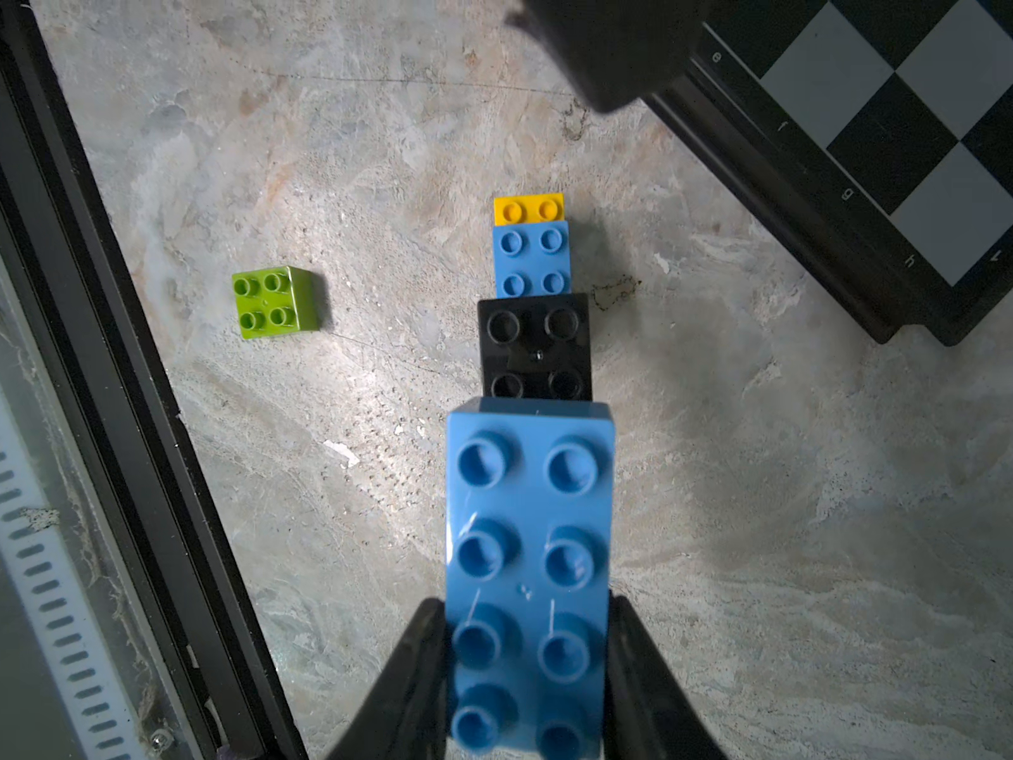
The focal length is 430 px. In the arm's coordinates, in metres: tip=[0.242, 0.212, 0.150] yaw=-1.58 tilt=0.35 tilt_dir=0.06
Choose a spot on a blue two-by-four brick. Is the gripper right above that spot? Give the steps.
Blue two-by-four brick: pixel (528, 449)
Spot straight below the gripper: (520, 618)
Offset right in the picture ~ 0.002 m
Offset up in the picture ~ 0.040 m
Picture right, in the arm's axes = (cos(yaw), sin(yaw)) = (cos(-1.58), sin(-1.58)) = (-0.009, -1.000)
Picture up, in the arm's axes = (-sin(yaw), cos(yaw)) = (1.000, -0.009)
Move = offset right * picture right + offset up * picture up = 0.002 * (-0.009, -1.000) + 0.040 * (1.000, -0.009) = (0.040, -0.002) m
New position = tip + move = (0.242, 0.212) + (0.040, -0.002) = (0.282, 0.210) m
Length of the move = sqrt(0.040**2 + (-0.002)**2) = 0.040 m
Lined up (within 0.02 m)? 0.040 >= 0.02, so no
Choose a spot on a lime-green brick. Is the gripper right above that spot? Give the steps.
Lime-green brick: pixel (275, 304)
Spot straight below the gripper: (520, 618)
Offset right in the picture ~ -0.134 m
Offset up in the picture ~ 0.069 m
Picture right, in the arm's axes = (cos(yaw), sin(yaw)) = (cos(-1.58), sin(-1.58)) = (-0.009, -1.000)
Picture up, in the arm's axes = (-sin(yaw), cos(yaw)) = (1.000, -0.009)
Move = offset right * picture right + offset up * picture up = -0.134 * (-0.009, -1.000) + 0.069 * (1.000, -0.009) = (0.070, 0.133) m
New position = tip + move = (0.242, 0.212) + (0.070, 0.133) = (0.312, 0.345) m
Length of the move = sqrt(0.070**2 + 0.133**2) = 0.150 m
Lined up (within 0.02 m)? 0.150 >= 0.02, so no
